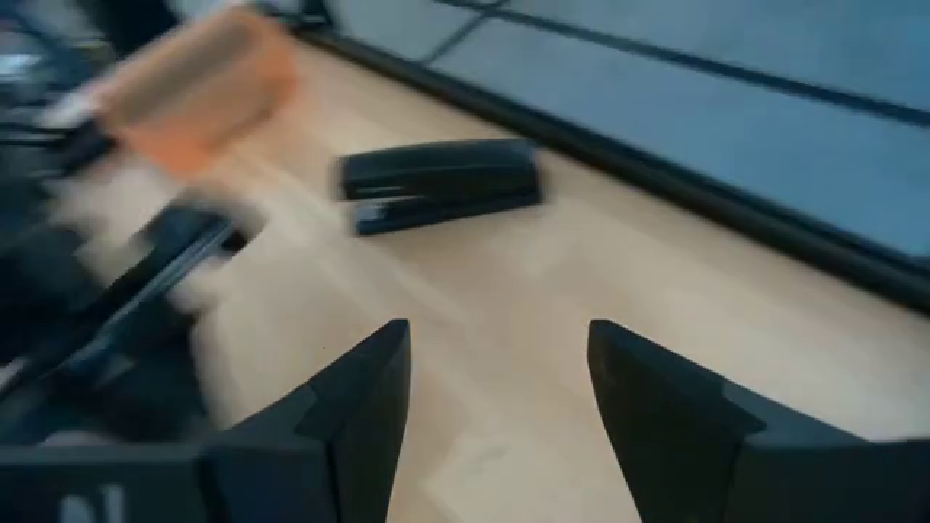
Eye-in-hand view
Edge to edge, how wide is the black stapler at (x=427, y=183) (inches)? Just about 2.3 in.
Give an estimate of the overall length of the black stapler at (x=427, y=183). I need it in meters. Roughly 0.137 m.
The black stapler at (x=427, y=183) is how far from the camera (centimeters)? 33.3 cm.
